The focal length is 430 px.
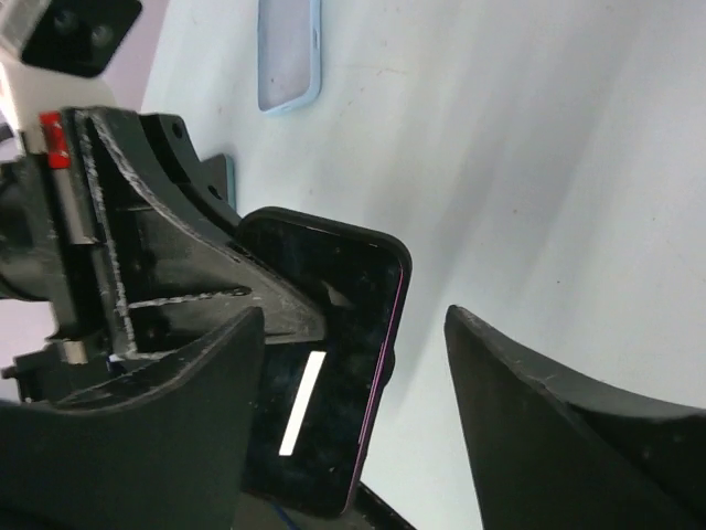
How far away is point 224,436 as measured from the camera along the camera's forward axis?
4.14 inches

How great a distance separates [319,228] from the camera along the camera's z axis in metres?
0.178

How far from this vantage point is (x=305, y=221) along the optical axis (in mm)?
179

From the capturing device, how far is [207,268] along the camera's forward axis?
18.0cm

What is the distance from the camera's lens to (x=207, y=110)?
487 mm

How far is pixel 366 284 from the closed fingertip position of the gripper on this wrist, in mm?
30

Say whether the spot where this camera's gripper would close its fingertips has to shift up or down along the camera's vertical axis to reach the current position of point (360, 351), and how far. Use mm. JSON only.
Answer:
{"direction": "down", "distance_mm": 22}

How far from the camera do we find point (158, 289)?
186mm

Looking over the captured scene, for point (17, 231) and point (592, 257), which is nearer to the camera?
point (17, 231)

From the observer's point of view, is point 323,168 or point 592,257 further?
point 323,168

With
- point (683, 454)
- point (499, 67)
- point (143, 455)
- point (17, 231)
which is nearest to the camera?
point (683, 454)

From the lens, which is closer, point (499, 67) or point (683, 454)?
point (683, 454)

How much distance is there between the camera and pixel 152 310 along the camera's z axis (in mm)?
185

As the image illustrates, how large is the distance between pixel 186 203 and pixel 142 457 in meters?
0.136

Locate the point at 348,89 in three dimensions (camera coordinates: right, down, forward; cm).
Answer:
(-0.6, -14.6, 37.1)

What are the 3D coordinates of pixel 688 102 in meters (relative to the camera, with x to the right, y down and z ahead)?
(0.180, -0.085, 0.231)

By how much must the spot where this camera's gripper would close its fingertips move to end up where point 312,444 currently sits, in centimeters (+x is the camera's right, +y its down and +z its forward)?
(-1.8, 6.9, 5.3)

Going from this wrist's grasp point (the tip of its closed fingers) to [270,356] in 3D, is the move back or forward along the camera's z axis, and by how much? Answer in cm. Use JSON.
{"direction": "forward", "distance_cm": 4.6}

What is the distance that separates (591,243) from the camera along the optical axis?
10.05 inches

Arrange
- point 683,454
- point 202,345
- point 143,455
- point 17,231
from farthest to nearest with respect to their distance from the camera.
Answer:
point 17,231 > point 202,345 > point 143,455 > point 683,454

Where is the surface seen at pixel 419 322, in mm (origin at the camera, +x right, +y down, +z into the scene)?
(48, 45, 318)

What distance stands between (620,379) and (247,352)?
0.721 ft

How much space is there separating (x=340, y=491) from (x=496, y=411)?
0.140 meters

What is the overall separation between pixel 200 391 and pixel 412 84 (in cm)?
30.3

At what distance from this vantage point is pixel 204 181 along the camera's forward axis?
0.207 metres

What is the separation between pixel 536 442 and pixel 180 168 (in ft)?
0.591

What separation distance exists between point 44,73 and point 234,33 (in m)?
0.337
